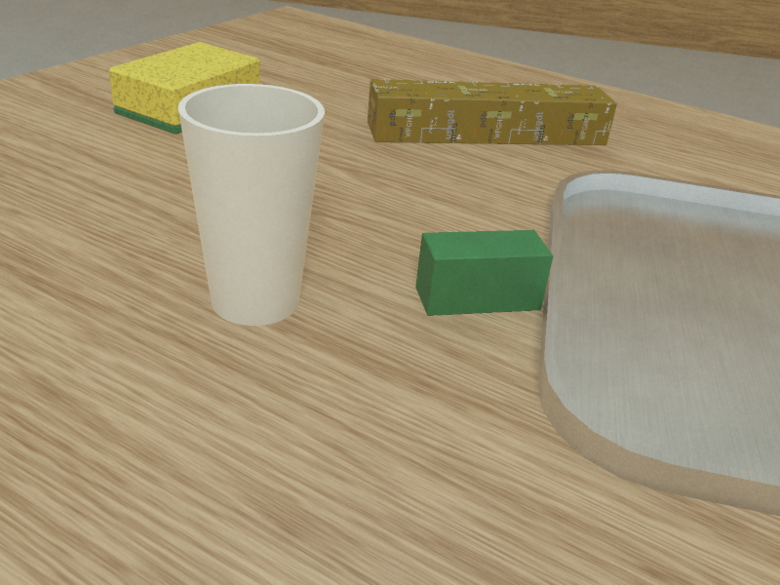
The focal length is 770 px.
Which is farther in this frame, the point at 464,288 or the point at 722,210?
the point at 722,210

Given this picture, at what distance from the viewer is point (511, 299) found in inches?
16.48

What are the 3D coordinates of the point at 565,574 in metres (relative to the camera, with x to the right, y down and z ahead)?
(0.065, 0.104, 0.283)

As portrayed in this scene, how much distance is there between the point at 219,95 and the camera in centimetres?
37.4

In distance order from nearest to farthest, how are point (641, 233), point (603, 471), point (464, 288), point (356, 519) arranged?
point (356, 519) < point (603, 471) < point (464, 288) < point (641, 233)

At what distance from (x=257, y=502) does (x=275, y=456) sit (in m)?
0.025

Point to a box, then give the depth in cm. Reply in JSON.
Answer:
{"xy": [488, 113], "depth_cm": 61.1}

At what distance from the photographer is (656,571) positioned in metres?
0.287

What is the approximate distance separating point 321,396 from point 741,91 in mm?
2990

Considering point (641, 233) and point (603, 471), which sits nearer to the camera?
point (603, 471)

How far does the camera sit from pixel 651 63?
10.185 ft

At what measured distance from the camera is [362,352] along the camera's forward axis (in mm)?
383

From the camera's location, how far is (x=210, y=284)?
0.392 m

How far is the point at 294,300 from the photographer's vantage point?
40.2 cm

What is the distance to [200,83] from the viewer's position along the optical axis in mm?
592

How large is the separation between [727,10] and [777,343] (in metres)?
3.314

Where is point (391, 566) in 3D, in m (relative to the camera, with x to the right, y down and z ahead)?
(0.001, 0.100, 0.279)

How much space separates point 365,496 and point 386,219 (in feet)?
0.771
